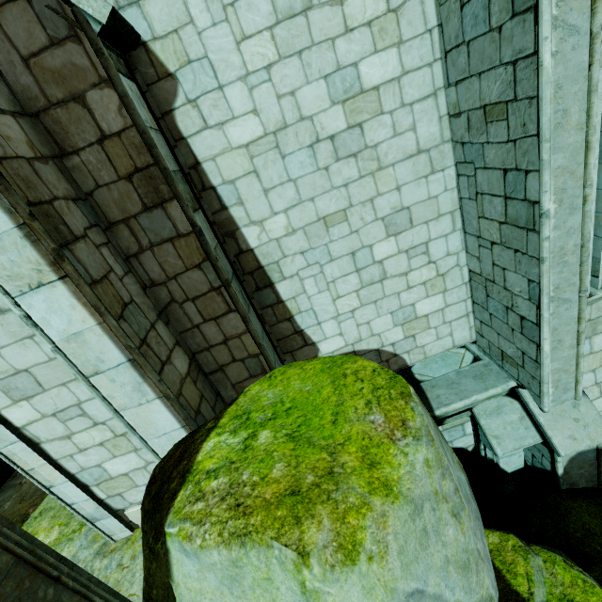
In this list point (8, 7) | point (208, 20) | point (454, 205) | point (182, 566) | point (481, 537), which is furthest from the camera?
point (454, 205)

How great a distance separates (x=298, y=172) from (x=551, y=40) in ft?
9.04

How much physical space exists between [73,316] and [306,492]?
2.74m

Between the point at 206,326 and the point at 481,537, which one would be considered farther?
the point at 206,326

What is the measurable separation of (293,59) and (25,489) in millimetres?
9737

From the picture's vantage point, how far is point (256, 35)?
354 centimetres

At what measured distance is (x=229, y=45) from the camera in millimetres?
3545

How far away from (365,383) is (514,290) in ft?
10.3

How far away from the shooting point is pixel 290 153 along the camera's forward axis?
410 cm

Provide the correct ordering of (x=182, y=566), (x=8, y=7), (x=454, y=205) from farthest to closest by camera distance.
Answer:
(x=454, y=205)
(x=8, y=7)
(x=182, y=566)

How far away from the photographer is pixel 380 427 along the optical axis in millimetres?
1950

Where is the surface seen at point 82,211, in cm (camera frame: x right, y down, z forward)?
(-234, -96, 322)

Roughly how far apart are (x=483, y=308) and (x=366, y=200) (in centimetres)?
269

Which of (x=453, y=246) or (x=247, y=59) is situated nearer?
(x=247, y=59)

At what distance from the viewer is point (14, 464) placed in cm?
389

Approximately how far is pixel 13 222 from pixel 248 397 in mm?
2467

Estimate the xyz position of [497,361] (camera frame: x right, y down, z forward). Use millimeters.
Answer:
(3441, 1065, 5281)

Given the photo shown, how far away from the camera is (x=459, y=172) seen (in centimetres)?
428

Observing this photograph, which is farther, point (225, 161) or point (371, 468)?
point (225, 161)

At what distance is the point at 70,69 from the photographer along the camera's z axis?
2926mm

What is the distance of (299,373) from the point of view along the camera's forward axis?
2.77 metres

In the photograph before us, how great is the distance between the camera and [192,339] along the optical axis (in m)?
4.31

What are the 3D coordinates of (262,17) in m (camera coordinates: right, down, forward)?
(-0.44, -3.28, 3.48)
